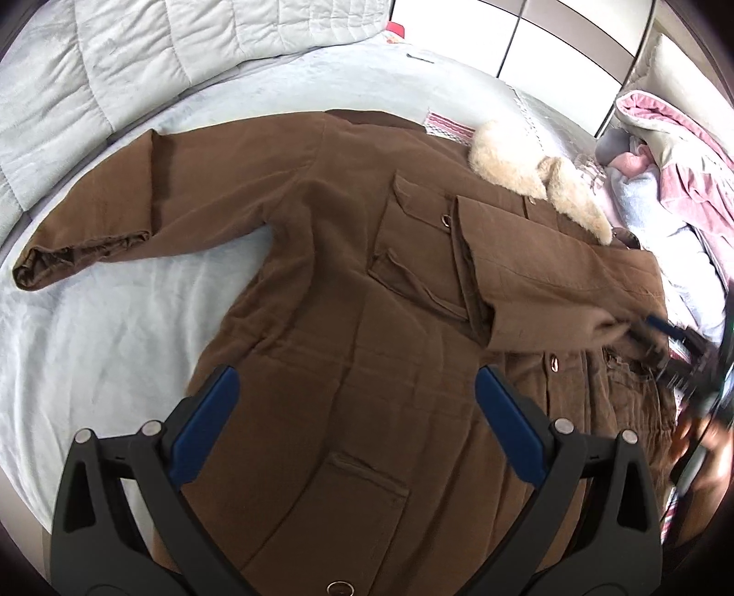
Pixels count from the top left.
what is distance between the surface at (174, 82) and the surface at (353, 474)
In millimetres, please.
463 millimetres
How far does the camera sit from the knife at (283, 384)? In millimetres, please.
not found
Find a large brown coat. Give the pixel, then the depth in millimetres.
(349, 294), 186 millimetres
